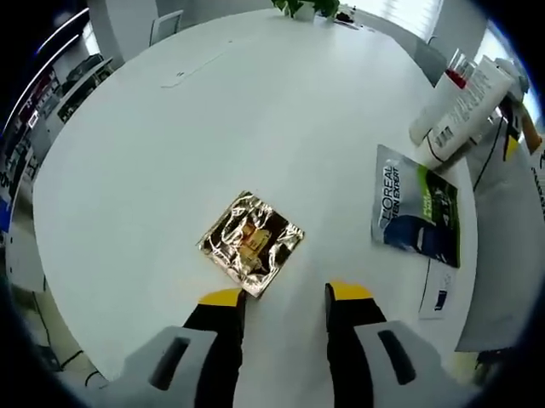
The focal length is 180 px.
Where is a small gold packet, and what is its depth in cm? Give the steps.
Position in the image: (252, 240)
Edge pixels: (221, 217), (281, 266)
Span in pixels = √((281 - 221)² + (266 - 217)²) = 77 px
Real span ≈ 6.1 cm
Depth = focal length × real span / span in pixels = 180 × 6.1 / 77 = 14.3 cm
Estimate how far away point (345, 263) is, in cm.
13.1
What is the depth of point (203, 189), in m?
0.151
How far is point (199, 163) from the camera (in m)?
0.161
